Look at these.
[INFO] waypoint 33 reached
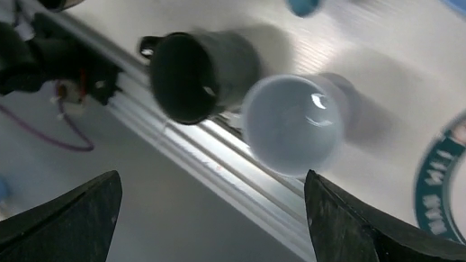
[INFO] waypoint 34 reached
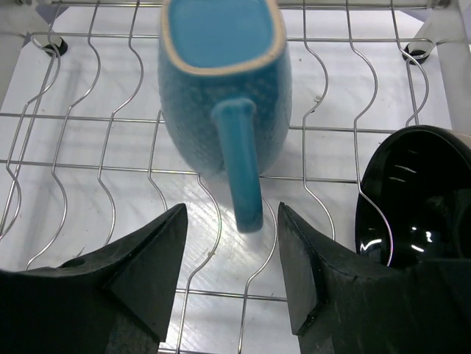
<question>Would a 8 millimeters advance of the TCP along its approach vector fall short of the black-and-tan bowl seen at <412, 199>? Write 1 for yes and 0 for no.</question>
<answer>1</answer>
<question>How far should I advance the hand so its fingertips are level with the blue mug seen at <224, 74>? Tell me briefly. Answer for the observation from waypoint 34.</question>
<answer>Approx. 17 millimeters.</answer>
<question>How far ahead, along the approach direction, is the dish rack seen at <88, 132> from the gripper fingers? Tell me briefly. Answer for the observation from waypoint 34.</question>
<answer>Roughly 132 millimeters.</answer>
